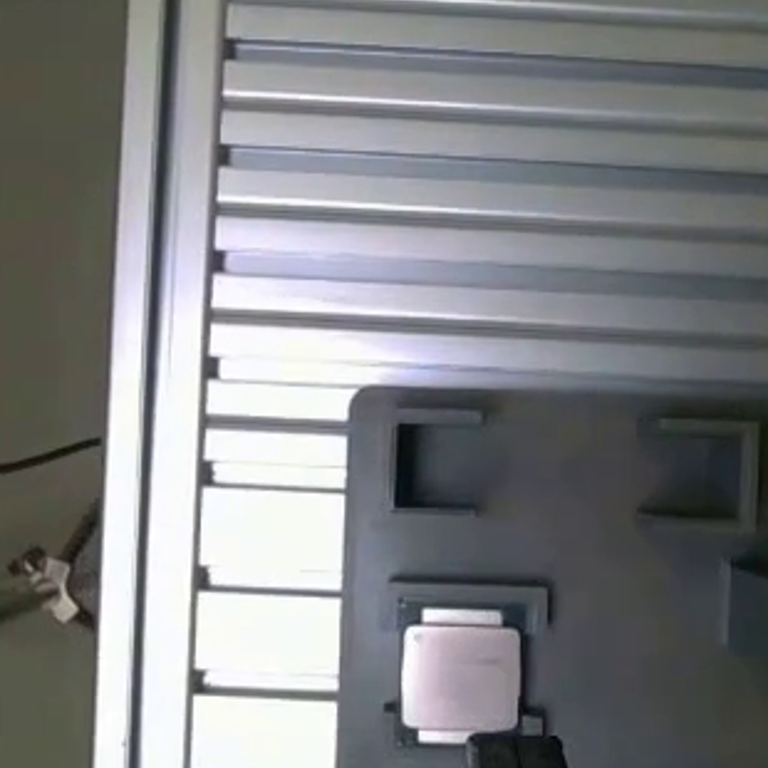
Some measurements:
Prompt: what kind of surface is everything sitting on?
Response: it's a work surface made of silver metal rails with slots running between them.

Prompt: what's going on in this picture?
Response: a wrist camera looks down at a dark grey fixture with a square silver cpu sitting in one of its holders, all on a slotted metal table.

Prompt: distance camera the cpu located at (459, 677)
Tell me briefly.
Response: Looks like 35.0 centimetres.

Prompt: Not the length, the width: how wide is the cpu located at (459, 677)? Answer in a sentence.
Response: That'd be about 4.3 centimetres.

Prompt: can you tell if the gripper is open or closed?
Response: not for sure, since only a bit of what may be a black gripper tip shows at the bottom edge.

